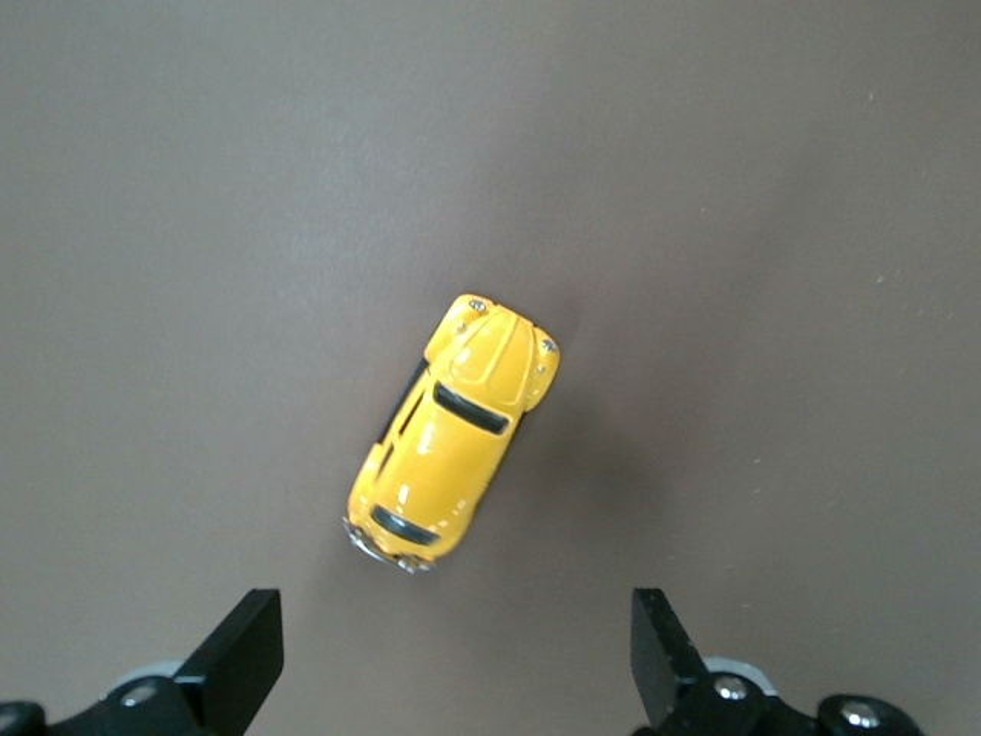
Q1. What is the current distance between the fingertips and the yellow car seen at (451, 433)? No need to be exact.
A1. My estimate: 6 cm.

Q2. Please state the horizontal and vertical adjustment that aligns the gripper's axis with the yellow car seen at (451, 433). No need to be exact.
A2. Go 1 cm left and 4 cm up.

